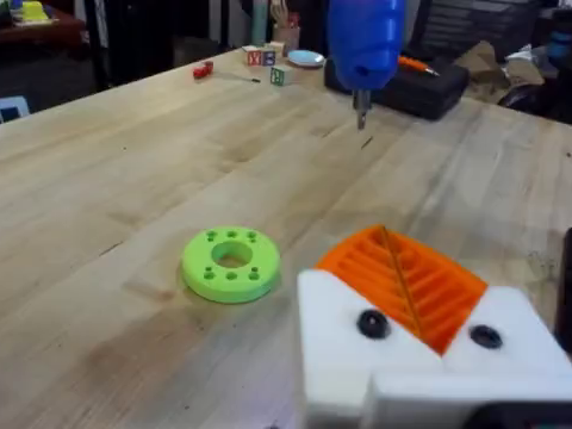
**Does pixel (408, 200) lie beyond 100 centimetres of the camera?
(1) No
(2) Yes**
1

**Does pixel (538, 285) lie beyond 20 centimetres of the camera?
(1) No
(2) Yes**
2

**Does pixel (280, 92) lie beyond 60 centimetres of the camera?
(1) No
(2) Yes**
2

